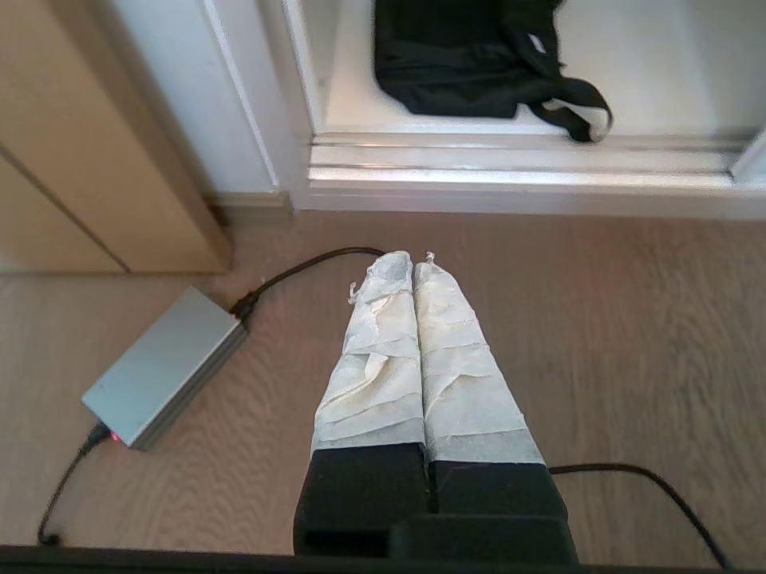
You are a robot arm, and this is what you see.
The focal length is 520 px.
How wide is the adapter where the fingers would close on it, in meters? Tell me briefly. Looks like 0.113m.
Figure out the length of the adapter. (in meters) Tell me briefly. My estimate is 0.217m.
